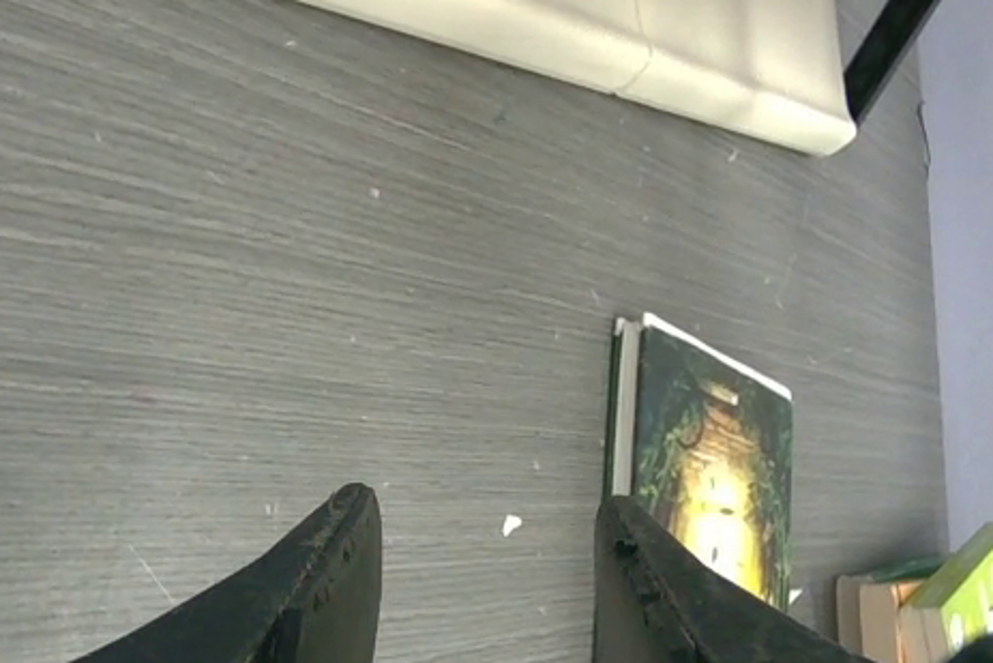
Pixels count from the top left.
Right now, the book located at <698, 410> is 29 centimeters from the gripper tips.
